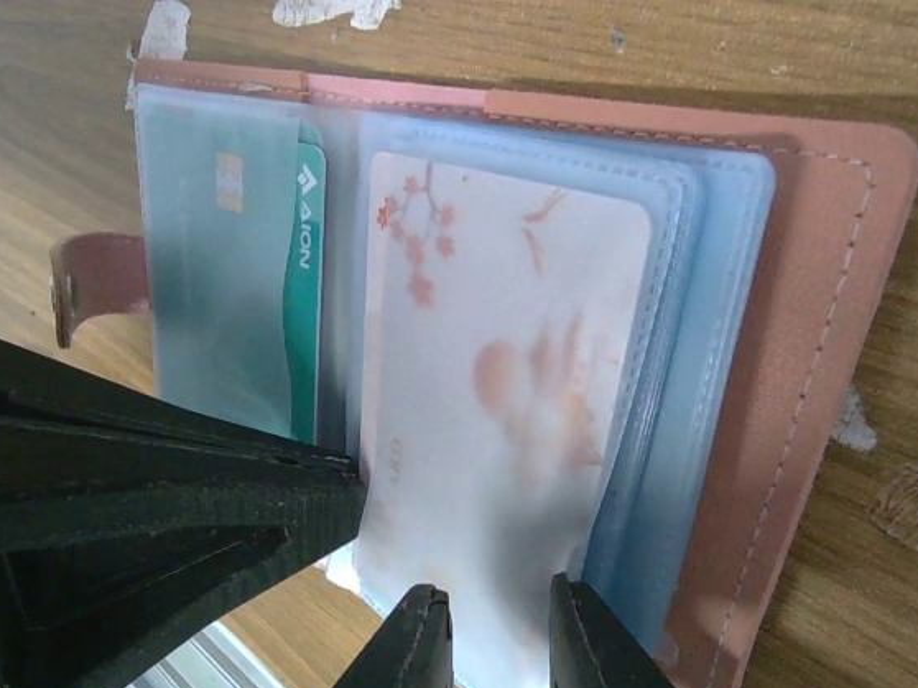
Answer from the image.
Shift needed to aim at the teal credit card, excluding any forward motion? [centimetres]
Just 3.7 cm to the left and 3.8 cm up.
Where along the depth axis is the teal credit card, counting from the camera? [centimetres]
Estimated at 12.1 cm.
